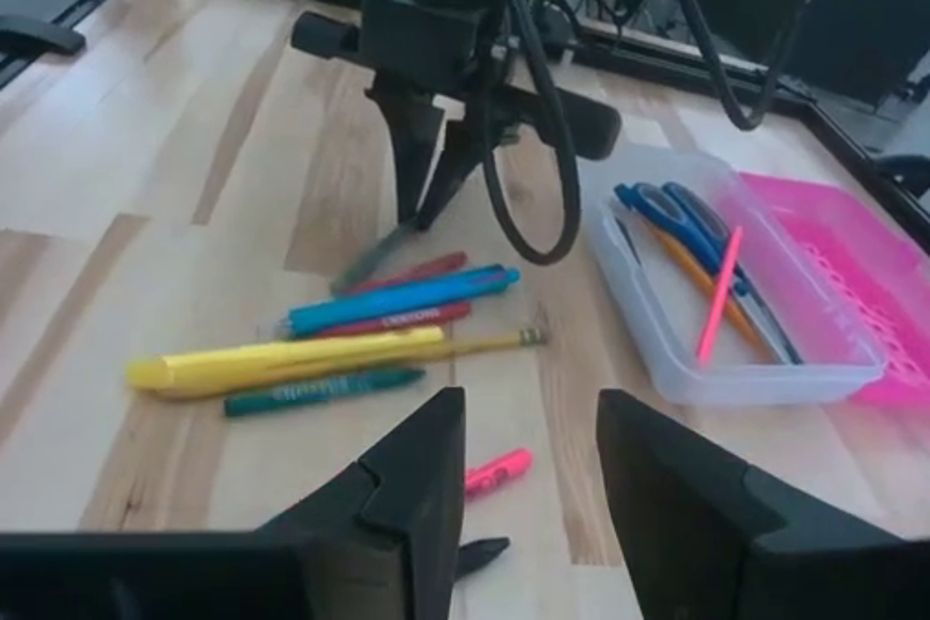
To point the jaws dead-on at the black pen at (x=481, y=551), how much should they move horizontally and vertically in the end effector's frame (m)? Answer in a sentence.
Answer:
In the end effector's frame, pointing the fingers straight at the black pen at (x=481, y=551) calls for a shift of 0.009 m left and 0.107 m down.
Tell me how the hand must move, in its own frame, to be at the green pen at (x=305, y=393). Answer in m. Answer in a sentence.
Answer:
Move the gripper 0.084 m left, 0.068 m down and 0.131 m forward.
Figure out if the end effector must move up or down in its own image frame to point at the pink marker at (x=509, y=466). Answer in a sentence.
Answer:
Shift down.
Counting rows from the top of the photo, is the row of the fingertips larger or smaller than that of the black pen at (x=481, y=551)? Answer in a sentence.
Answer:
The row number is smaller for the fingertips.
